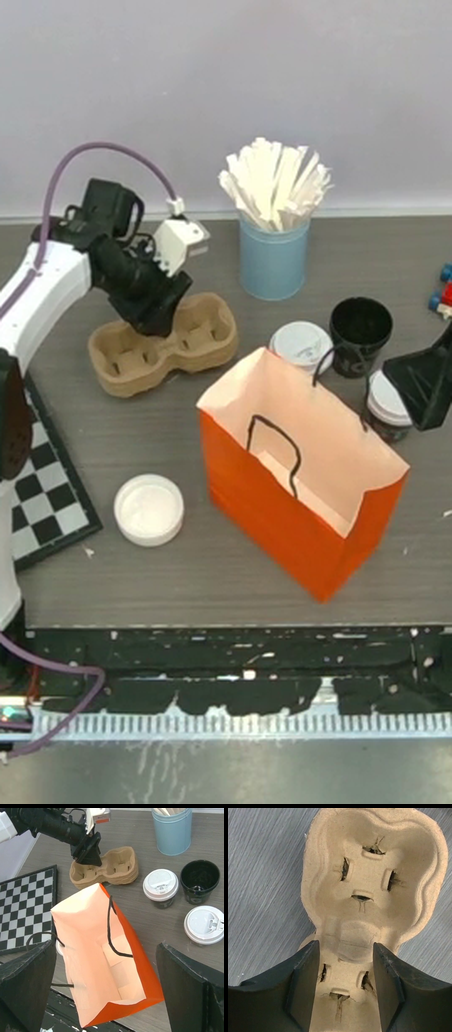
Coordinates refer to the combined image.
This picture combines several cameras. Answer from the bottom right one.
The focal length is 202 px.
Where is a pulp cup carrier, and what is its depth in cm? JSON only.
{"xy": [370, 869], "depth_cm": 19.2}
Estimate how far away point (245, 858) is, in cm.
22.0
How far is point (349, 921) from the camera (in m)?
0.166
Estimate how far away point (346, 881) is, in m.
0.191
